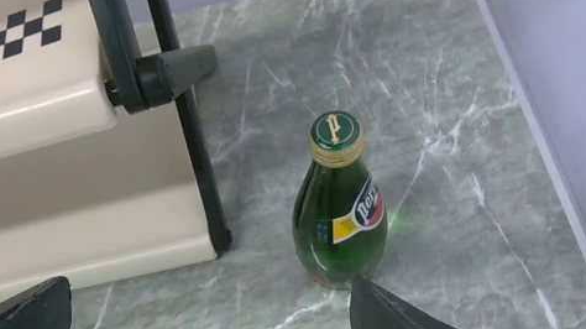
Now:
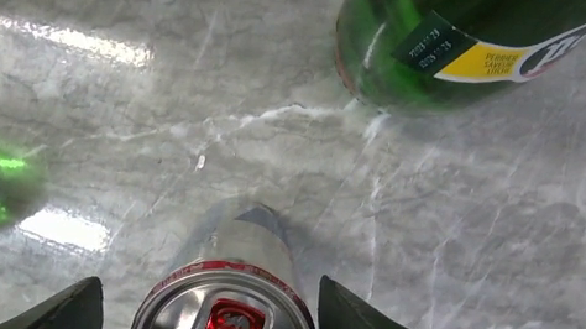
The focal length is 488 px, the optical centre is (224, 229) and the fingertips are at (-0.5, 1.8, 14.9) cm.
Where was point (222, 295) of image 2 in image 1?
out of view
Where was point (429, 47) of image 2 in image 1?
[323, 233]
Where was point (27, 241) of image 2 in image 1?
out of view
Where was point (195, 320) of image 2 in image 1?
out of view
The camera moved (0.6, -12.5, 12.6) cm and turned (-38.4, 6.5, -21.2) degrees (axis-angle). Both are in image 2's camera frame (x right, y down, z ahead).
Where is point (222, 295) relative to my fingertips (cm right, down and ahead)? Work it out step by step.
In image 1: out of view, so can't triangulate
Depth ≈ 12.8 cm
Right of the camera = (x − centre x) × depth / focal length = (222 − 224) × 12.8 / 488 = -0.1 cm
Down from the camera = (y − centre y) × depth / focal length = (295 − 229) × 12.8 / 488 = 1.7 cm
Offset = (right, down, depth) − fingertips = (-0.1, 1.7, 12.8) − (-0.5, 1.8, 14.9) = (0.4, -0.1, -2.1) cm
Between the fingers? maybe
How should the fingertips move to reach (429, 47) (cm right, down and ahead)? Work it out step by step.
In image 1: (323, 233)
Lens distortion: small
With the camera's turn undone = (323, 233) rotated by (38.4, -6.5, 21.2) degrees = (342, -100)
Shift in y = -100 − 47 = -147 px
Pixels from centre = -100 − 229 = -329 px
Depth = (focal length × move down − pixels from centre × move ahead) / shift = (488 × (-12.5) − (-329) × 12.6) / (-147) = (-6100 − (-4145.4)) / (-147) = -1954.6 / (-147) = 13.3 cm
Right of the camera = (x − centre x) × depth / focal length = (429 − 224) × 13.3 / 488 = 5.6 cm
Down from the camera = (y − centre y) × depth / focal length = (47 − 229) × 13.3 / 488 = -5.0 cm
Offset = (right, down, depth) − fingertips = (5.6, -5.0, 13.3) − (-0.5, 1.8, 14.9) = (6.1, -6.8, -1.6) cm
Between the fingers? no
